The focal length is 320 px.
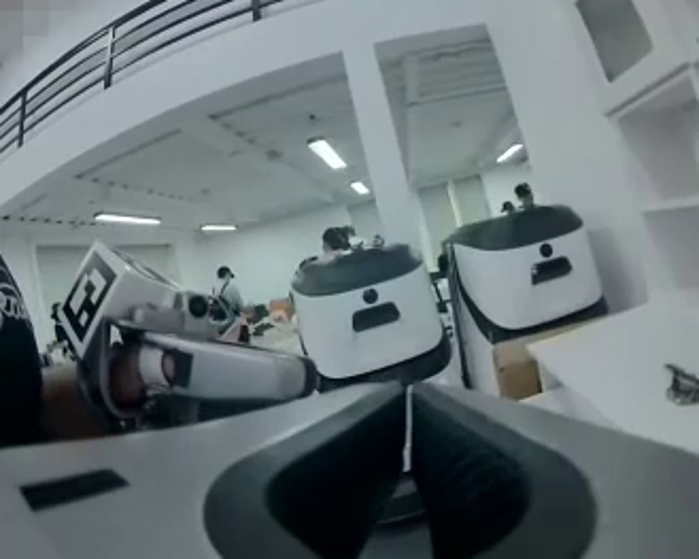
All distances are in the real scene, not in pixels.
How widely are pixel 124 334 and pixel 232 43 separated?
8.027ft

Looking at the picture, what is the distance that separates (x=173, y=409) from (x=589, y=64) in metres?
1.016

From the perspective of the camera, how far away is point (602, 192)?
3.382ft

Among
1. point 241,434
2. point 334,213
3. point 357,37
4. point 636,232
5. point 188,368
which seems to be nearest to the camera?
point 241,434

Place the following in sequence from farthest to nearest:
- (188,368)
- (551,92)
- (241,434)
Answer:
(551,92) → (188,368) → (241,434)

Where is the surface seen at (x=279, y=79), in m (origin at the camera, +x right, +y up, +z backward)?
(-0.536, 1.355, -1.968)

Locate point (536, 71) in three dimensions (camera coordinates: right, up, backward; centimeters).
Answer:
(93.0, 105.1, -122.3)

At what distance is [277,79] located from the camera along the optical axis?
6.446ft

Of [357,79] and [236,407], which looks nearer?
[236,407]

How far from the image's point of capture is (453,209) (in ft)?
15.698

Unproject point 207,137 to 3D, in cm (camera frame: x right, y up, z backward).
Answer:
(-144.3, 133.6, -289.8)

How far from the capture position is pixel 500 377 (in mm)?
820

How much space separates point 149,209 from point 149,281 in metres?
5.396

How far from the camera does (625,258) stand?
0.990 metres

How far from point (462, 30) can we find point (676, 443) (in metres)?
2.374

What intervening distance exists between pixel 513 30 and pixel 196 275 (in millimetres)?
6183

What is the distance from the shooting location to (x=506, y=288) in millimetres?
1043

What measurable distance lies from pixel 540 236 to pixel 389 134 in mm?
1172

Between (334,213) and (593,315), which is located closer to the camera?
(593,315)

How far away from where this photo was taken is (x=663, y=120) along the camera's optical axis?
0.515 metres

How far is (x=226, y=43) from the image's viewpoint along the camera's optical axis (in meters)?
1.870

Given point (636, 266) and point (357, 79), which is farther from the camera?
point (357, 79)

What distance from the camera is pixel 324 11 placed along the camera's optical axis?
1730 mm
